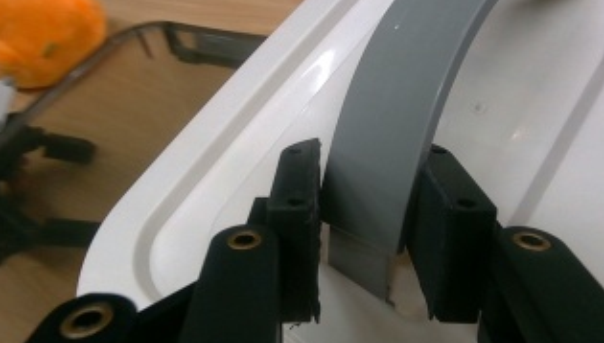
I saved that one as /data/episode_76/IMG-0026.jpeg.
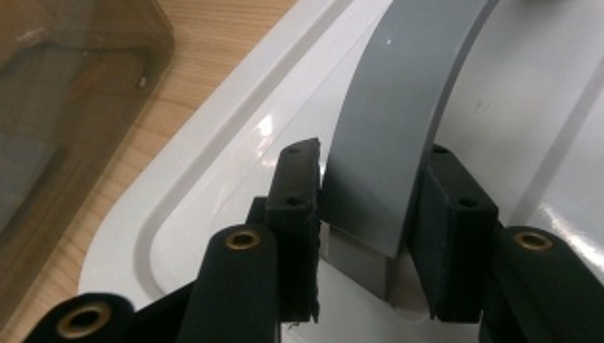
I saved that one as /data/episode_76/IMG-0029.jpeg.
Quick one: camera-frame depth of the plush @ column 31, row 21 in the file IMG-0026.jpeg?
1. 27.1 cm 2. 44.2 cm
2
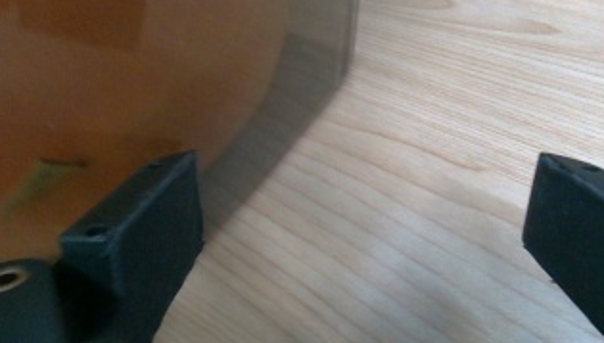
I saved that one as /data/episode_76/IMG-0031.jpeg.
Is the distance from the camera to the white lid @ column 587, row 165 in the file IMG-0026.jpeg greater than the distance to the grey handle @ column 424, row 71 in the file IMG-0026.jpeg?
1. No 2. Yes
2
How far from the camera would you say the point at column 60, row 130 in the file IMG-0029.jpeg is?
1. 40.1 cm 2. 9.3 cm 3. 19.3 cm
3
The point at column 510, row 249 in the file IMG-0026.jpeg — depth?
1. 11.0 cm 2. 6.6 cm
2
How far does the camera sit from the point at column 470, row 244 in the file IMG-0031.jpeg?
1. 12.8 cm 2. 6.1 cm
1
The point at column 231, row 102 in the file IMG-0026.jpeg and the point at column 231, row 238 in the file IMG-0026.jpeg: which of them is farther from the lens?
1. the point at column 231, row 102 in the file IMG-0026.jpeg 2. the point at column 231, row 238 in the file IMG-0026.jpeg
1
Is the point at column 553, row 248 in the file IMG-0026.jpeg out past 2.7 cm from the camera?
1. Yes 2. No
1
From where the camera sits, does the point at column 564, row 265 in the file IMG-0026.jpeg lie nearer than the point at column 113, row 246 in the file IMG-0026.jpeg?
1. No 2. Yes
2
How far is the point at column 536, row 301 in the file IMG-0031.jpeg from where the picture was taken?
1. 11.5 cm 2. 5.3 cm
1
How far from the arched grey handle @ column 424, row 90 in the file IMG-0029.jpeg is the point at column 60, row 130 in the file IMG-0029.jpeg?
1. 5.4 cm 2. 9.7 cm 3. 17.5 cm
3
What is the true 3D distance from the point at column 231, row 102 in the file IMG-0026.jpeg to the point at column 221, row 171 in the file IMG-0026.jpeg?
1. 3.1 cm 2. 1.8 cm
1
